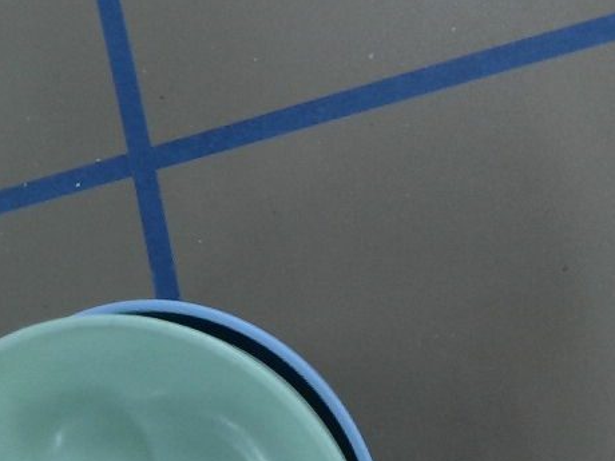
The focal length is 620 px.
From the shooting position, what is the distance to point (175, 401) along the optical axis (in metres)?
0.199

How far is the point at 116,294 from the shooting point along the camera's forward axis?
245 mm

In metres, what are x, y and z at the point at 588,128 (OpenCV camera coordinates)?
(0.101, -0.037, 0.222)

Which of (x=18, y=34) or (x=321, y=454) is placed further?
(x=18, y=34)

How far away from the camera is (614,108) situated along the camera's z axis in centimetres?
22.1

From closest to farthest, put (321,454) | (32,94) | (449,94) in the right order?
(321,454), (449,94), (32,94)

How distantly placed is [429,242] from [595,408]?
81 mm

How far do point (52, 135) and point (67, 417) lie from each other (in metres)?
0.119

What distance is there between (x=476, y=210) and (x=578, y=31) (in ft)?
0.247

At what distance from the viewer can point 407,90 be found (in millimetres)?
235

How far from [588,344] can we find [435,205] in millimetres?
72

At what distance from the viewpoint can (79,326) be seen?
186 millimetres

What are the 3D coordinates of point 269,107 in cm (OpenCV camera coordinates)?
(-1.5, -4.8, 24.4)

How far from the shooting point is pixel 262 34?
24.8 centimetres

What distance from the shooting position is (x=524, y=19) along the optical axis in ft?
0.755

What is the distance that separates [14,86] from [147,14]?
2.55 inches

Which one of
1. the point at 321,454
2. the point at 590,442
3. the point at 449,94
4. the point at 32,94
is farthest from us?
the point at 32,94

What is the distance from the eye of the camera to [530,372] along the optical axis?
0.215 m

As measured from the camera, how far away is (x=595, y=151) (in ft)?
0.722

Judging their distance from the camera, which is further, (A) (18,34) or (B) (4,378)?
(A) (18,34)

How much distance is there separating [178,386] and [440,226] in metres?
0.108

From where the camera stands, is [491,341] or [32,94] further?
[32,94]

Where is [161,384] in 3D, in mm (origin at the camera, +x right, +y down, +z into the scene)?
(-47, 49, 197)
